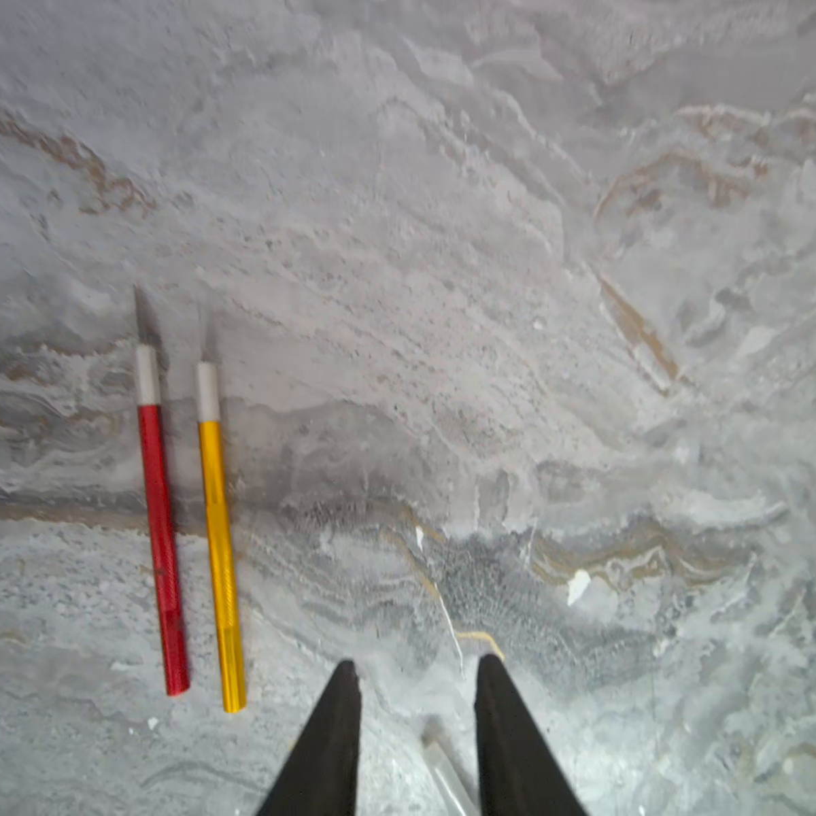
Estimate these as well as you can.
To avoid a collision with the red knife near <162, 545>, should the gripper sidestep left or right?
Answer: right
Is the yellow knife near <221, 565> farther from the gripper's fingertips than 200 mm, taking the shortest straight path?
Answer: no
